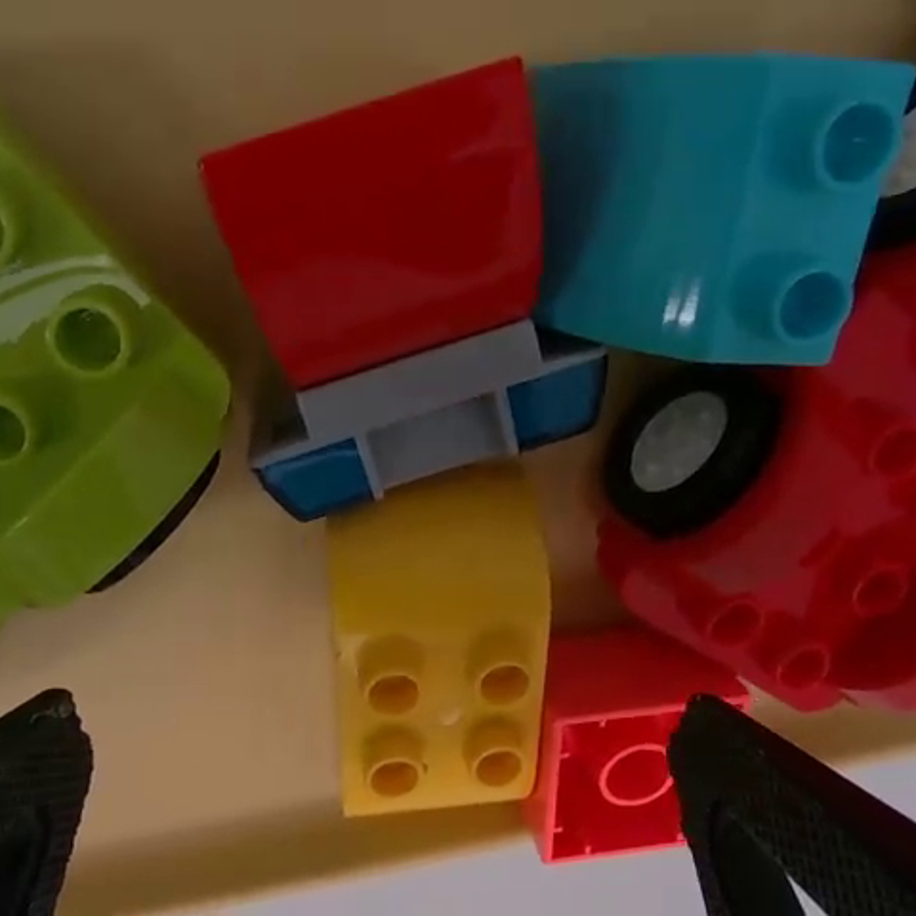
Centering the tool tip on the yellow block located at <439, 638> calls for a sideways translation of 0.01 m to the right.
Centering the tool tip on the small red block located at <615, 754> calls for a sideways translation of 0.04 m to the right.
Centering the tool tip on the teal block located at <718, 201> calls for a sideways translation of 0.04 m to the right.
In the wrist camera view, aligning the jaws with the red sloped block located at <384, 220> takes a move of 0.00 m to the right and 0.06 m up.
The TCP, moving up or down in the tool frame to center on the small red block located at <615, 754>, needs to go 0.02 m down.
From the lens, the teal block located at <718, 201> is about 0.08 m away.
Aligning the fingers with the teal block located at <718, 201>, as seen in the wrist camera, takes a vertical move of 0.06 m up.
